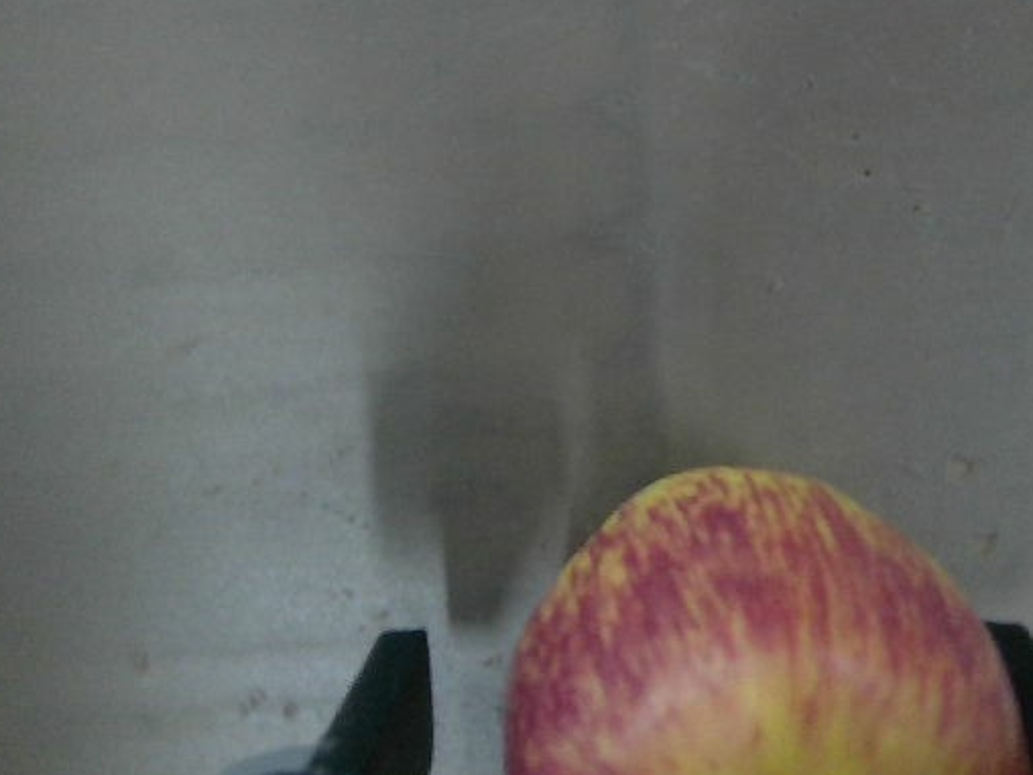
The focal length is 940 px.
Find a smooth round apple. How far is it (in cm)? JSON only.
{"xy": [747, 641], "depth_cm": 10.3}
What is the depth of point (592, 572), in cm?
11.8
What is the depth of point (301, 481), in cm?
15.2
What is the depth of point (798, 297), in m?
0.152
